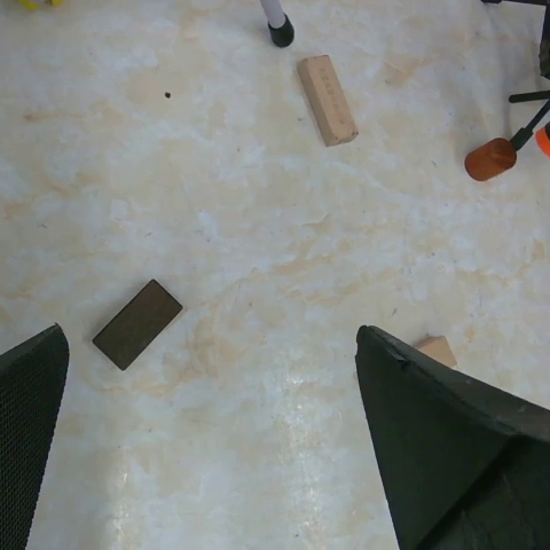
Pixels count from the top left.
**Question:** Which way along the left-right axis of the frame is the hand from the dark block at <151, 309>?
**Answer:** Right

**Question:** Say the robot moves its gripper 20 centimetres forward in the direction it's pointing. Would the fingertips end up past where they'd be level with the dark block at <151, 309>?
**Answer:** Yep

